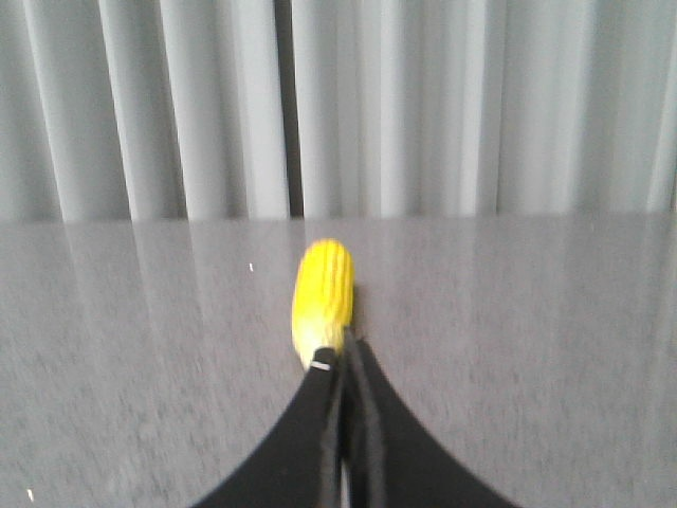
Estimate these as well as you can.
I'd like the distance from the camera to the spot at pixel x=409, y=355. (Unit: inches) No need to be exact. Roughly 15 in
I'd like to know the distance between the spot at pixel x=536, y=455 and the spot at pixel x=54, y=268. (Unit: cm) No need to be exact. Roughly 54 cm
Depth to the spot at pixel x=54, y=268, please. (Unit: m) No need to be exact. Roughly 0.60 m
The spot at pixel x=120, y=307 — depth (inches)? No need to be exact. Roughly 19 in
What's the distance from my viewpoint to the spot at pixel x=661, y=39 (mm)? Roughly 658 mm
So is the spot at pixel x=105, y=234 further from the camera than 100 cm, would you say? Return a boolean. False
